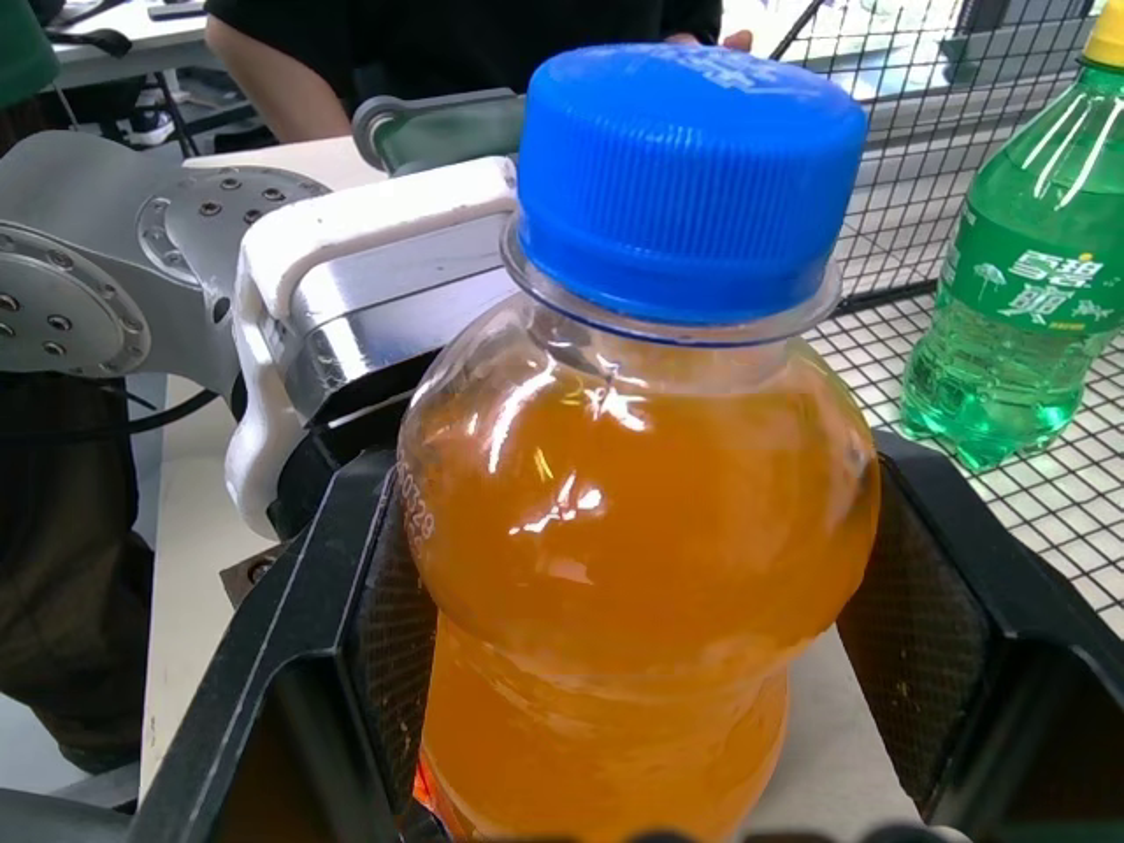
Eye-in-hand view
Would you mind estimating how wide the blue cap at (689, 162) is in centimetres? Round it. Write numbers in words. Three centimetres.
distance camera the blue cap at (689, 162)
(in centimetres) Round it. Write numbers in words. Five centimetres.
